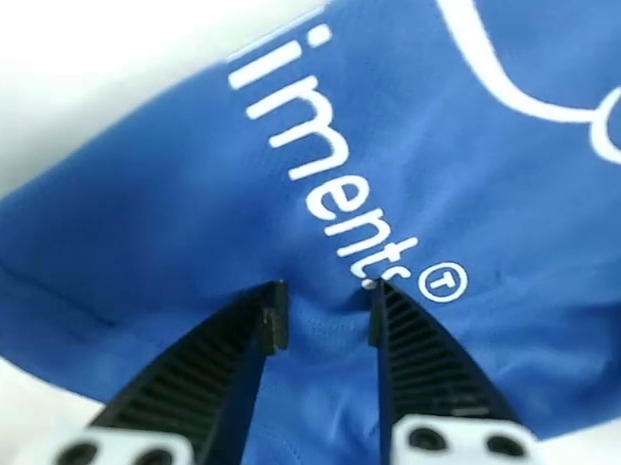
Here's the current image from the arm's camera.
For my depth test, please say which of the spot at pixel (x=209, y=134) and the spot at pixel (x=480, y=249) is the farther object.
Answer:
spot at pixel (x=480, y=249)
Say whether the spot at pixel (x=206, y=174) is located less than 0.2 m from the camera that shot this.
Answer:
Yes
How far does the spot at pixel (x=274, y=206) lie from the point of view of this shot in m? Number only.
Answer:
0.109
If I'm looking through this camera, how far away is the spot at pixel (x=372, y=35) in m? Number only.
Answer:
0.088
